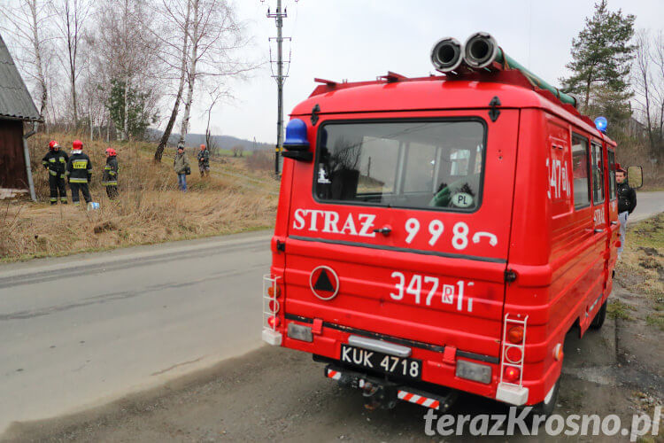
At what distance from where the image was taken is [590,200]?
4395mm

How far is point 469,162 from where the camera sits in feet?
10.1

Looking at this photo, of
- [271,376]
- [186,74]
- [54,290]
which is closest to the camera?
[271,376]

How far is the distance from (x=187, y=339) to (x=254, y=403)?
1667 mm

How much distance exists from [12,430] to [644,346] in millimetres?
6108

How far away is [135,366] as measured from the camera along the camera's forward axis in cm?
456

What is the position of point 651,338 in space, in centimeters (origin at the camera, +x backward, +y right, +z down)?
(-563, 375, 138)

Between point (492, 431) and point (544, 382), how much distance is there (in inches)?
31.3

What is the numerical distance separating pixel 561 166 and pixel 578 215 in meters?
0.72

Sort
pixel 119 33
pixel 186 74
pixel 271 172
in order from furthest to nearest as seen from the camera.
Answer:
1. pixel 271 172
2. pixel 119 33
3. pixel 186 74

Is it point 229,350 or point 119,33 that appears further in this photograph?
point 119,33

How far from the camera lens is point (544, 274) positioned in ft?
9.24

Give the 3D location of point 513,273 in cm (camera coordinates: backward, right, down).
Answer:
(-283, 108, 31)

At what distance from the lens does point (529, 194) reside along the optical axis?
286 centimetres

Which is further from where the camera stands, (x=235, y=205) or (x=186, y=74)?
(x=186, y=74)

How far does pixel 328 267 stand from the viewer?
3.52 metres

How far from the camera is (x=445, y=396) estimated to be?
3182 millimetres

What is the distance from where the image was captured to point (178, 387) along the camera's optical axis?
417 centimetres

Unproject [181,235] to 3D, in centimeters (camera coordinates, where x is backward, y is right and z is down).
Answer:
(-1194, -374, 34)

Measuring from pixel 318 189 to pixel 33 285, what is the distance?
18.8 feet

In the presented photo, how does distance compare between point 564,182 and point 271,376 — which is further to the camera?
point 271,376

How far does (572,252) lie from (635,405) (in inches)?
61.4

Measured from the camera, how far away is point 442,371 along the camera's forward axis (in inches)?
122
